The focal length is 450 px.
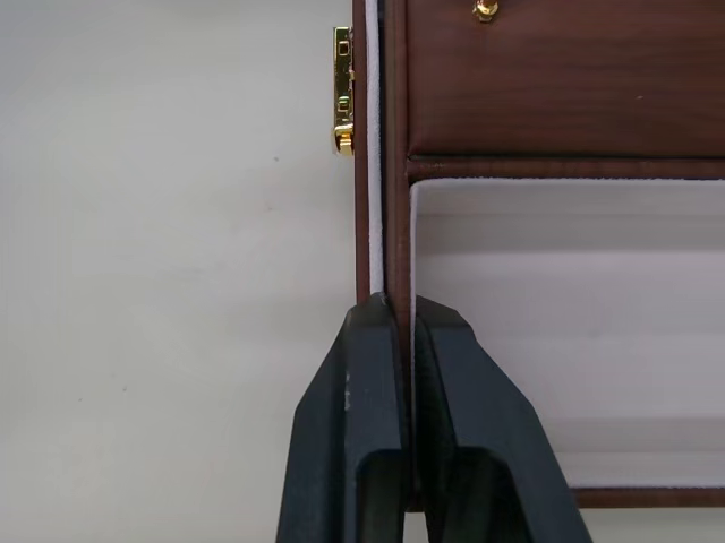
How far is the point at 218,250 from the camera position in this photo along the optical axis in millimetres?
163

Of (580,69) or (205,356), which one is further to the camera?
(205,356)

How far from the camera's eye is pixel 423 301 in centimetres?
8.7

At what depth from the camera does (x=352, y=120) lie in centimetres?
10.5

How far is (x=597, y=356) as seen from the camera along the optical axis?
109mm

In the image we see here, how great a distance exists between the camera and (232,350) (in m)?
0.16

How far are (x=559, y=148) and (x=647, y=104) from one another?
0.02 m

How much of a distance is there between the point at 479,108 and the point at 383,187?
0.02 metres

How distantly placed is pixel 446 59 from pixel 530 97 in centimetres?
1.8

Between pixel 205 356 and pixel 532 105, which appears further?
pixel 205 356

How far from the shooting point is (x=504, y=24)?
0.286 feet

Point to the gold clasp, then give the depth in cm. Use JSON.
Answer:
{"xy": [341, 91], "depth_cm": 10.9}

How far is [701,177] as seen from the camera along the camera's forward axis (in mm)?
89

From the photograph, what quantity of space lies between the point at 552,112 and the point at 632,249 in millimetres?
51

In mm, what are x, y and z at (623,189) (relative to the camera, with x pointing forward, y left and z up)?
(104, -62, 19)

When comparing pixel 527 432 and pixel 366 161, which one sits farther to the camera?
pixel 366 161

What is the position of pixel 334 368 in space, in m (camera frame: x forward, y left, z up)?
(0.071, 0.004, -0.016)

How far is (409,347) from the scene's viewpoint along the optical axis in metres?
0.08
